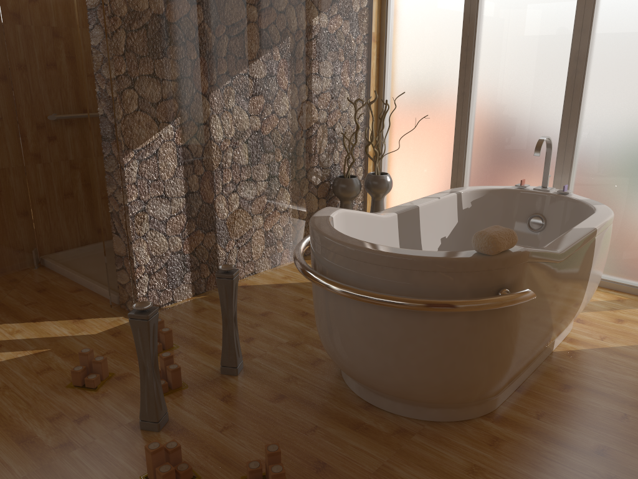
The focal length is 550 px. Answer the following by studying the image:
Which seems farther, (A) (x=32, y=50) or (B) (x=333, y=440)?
(A) (x=32, y=50)

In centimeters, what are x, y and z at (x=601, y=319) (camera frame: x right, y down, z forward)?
(148, 42, 290)

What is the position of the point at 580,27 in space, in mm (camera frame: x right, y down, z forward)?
(1461, -1186, 3089)

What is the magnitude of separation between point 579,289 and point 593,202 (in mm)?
679

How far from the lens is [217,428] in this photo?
2.01 m

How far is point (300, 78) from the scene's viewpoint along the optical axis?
11.2 feet

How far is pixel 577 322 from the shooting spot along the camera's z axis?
2.86 metres

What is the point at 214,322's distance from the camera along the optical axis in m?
2.85

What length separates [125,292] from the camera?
287cm

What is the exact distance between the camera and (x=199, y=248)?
121 inches

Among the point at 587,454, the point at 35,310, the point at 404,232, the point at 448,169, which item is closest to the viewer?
the point at 587,454

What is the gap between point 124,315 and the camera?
2.92 metres

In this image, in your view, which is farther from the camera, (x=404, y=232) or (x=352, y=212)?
(x=404, y=232)

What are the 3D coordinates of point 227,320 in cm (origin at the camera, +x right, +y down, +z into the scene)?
(-38, 34, 230)

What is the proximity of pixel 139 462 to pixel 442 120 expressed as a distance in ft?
9.54

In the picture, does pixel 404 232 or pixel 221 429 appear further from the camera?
pixel 404 232

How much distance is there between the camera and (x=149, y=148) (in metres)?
2.72

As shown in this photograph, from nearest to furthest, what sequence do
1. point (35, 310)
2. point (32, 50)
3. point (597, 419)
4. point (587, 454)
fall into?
point (587, 454) < point (597, 419) < point (35, 310) < point (32, 50)

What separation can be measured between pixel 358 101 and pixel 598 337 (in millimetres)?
2177

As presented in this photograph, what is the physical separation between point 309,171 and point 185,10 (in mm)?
1296

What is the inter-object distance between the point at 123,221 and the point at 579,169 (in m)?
2.61

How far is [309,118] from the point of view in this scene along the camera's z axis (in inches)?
140

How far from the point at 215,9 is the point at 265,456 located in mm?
2187
